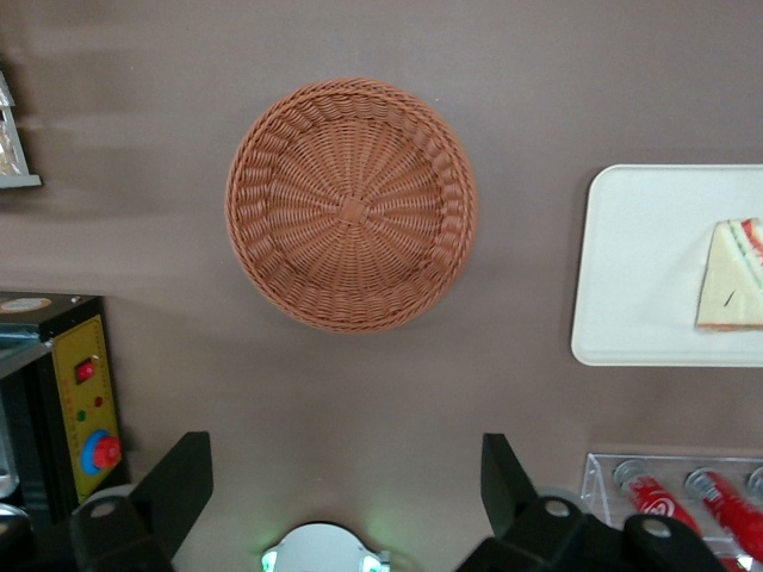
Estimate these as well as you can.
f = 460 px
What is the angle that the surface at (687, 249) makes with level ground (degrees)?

Approx. 1 deg

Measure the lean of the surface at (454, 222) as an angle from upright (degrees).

Approx. 28 deg

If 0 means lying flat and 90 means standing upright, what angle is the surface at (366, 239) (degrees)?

Approx. 2 deg

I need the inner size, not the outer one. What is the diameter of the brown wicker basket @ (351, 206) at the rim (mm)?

Approx. 273 mm

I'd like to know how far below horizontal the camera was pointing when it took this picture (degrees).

Approx. 74 deg

